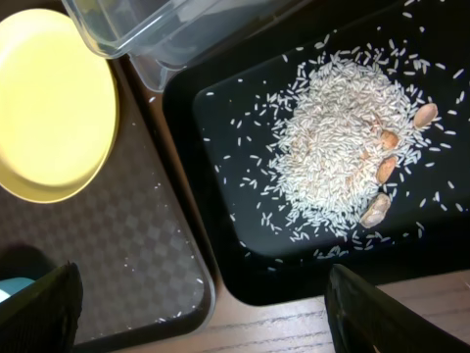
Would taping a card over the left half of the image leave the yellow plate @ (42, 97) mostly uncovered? no
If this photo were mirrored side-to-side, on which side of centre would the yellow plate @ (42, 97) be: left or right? right
